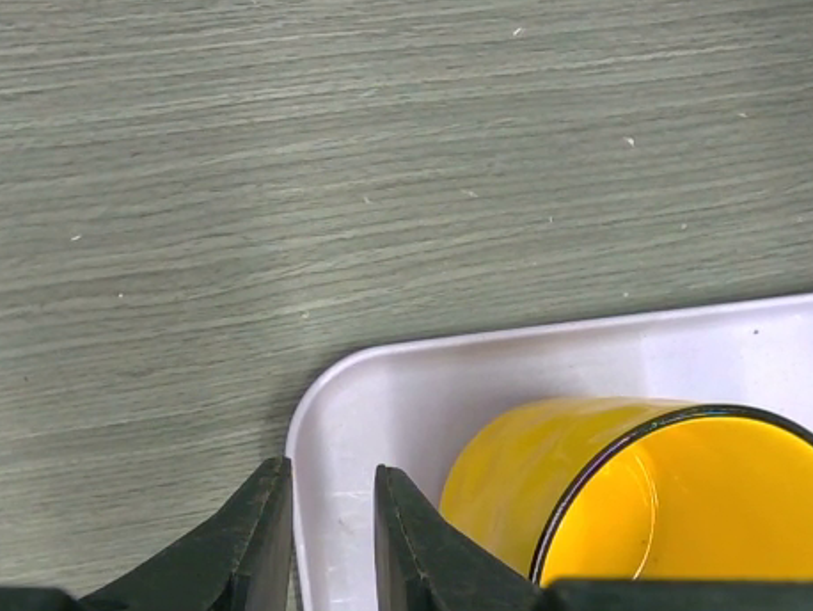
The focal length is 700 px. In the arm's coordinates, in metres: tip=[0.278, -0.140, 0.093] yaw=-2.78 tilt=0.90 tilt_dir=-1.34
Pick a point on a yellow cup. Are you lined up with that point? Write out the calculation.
Yellow cup: pixel (620, 489)
Where the gripper would land, going straight down: (295, 454)
Gap right in the image ≈ 0.109 m
Gap up in the image ≈ -0.012 m
Image right, in the arm's axes = (cos(yaw), sin(yaw)) = (cos(-2.78), sin(-2.78)) = (-0.935, -0.354)
Image up, in the arm's axes = (-sin(yaw), cos(yaw)) = (0.354, -0.935)
Move = gap right * image right + gap up * image up = 0.109 * (-0.935, -0.354) + (-0.012) * (0.354, -0.935) = (-0.106, -0.027) m
New position = tip + move = (0.278, -0.140) + (-0.106, -0.027) = (0.172, -0.167) m
Distance to move = sqrt((-0.106)^2 + (-0.027)^2) = 0.109 m
Lined up (within 0.02 m)? 0.109 >= 0.02, so no
